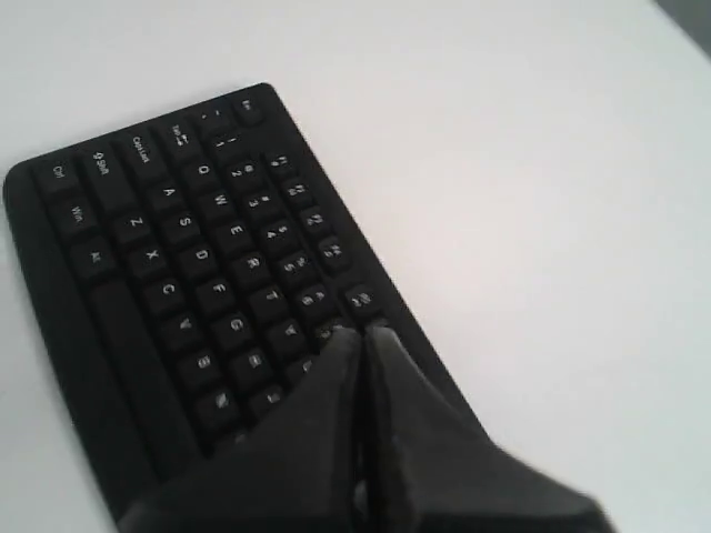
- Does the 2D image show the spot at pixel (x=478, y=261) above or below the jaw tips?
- above
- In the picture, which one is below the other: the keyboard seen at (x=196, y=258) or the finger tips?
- the finger tips
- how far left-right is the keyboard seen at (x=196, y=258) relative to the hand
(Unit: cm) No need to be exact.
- left: 7 centimeters
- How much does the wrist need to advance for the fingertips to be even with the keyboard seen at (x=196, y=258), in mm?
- 130 millimeters
